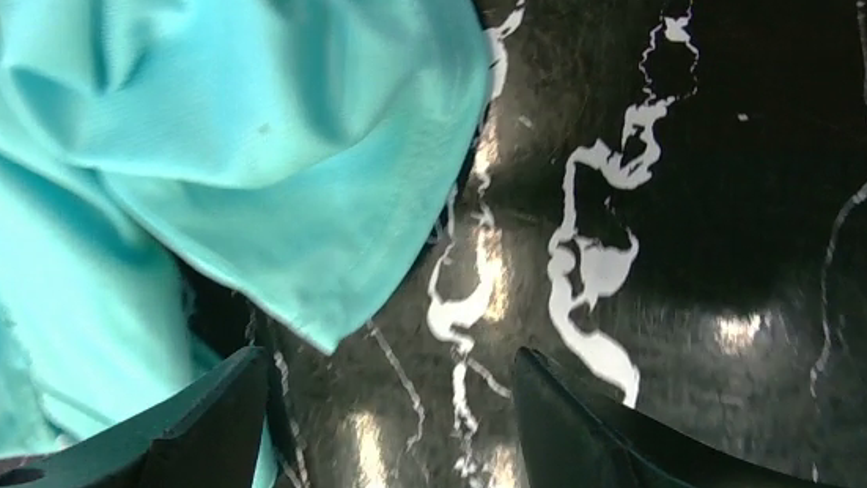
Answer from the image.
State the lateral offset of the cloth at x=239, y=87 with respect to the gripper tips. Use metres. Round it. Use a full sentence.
With respect to the gripper tips, the lateral displacement of the cloth at x=239, y=87 is 0.04 m left.
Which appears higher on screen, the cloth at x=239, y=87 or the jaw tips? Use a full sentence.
In the photo, the cloth at x=239, y=87 appears higher than the jaw tips.
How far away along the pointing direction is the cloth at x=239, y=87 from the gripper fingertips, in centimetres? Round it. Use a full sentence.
Measured along the approach axis, the fingertips are short of the cloth at x=239, y=87 by 6 cm.
